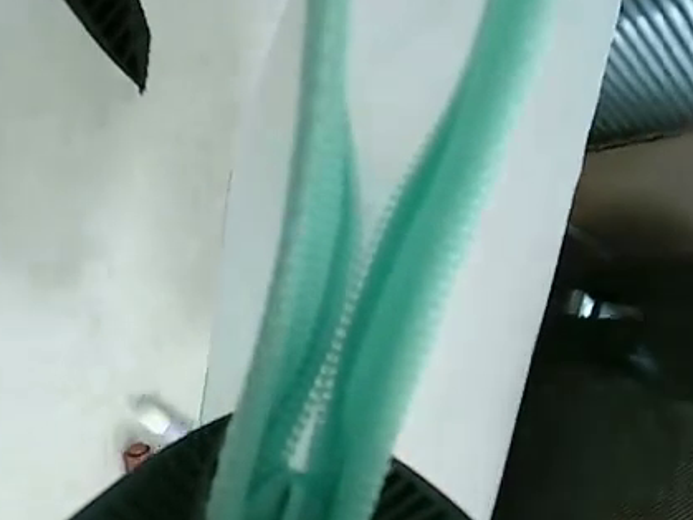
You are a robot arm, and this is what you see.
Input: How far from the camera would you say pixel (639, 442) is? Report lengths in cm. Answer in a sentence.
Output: Pixel (639, 442) is at a depth of 66.7 cm.
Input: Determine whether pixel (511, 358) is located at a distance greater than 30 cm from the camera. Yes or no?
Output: yes
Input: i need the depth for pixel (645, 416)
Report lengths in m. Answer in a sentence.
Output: Relative to the camera, pixel (645, 416) sits at a depth of 0.677 m.
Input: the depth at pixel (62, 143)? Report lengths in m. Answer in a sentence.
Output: The distance between the lens and pixel (62, 143) is 0.306 m.
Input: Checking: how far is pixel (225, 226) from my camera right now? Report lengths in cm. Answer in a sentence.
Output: In camera coordinates, pixel (225, 226) has a depth of 36.7 cm.
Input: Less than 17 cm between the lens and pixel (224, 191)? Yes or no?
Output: no
